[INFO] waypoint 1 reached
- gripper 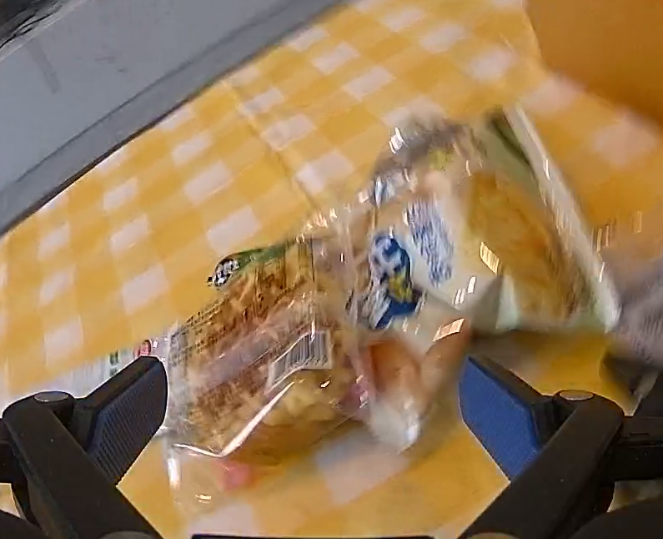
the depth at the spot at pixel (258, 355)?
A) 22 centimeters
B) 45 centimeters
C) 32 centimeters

A

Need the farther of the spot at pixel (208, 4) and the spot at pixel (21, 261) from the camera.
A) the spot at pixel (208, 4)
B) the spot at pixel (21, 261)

A

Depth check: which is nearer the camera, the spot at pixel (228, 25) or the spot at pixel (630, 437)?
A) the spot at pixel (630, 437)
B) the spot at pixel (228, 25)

A

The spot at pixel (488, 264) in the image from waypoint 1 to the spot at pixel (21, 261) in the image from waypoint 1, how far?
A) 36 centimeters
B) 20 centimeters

A

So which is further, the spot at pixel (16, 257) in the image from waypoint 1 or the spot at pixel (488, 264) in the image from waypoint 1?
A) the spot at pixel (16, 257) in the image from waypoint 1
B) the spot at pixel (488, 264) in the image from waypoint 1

A

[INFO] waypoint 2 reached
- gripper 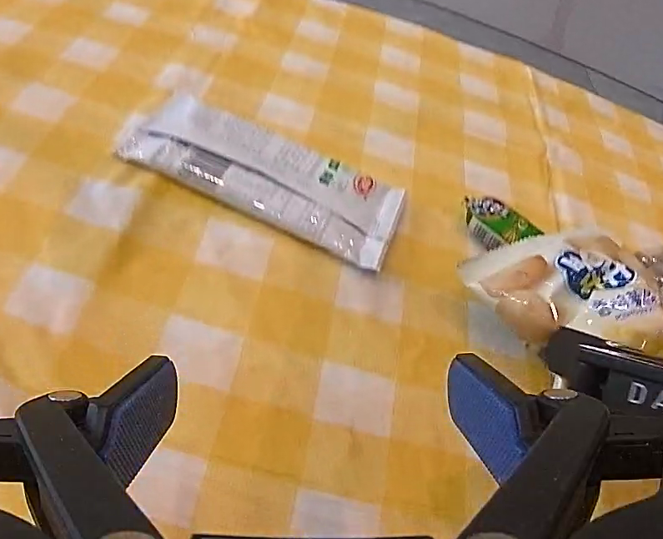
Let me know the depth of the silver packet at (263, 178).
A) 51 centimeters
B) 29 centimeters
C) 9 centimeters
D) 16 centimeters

B

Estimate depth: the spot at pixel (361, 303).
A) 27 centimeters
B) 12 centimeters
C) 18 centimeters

A

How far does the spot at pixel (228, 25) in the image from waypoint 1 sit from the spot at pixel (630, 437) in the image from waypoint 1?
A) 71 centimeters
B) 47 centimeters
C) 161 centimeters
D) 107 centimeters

C

